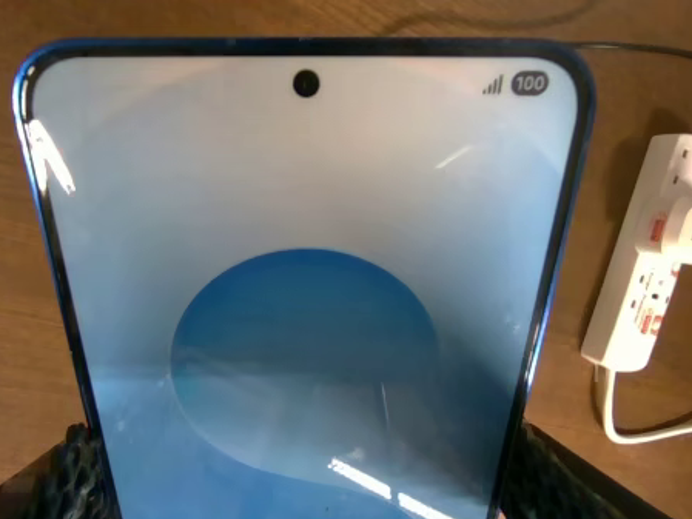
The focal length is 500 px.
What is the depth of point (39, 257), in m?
0.291
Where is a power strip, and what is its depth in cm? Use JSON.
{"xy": [681, 156], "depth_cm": 41.5}
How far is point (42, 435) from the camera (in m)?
0.311
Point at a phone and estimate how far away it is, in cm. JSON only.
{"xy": [304, 191], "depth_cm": 7.2}
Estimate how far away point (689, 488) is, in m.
0.552
